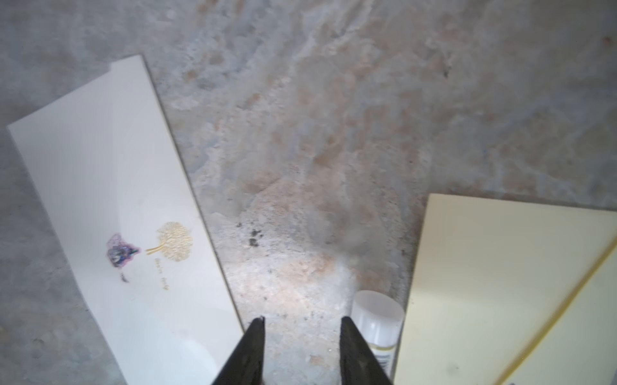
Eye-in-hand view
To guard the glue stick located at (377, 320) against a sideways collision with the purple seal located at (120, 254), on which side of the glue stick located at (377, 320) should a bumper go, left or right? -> Left.
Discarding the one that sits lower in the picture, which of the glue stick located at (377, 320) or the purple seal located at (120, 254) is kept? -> The purple seal.
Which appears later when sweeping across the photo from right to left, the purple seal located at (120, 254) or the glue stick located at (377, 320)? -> The purple seal.
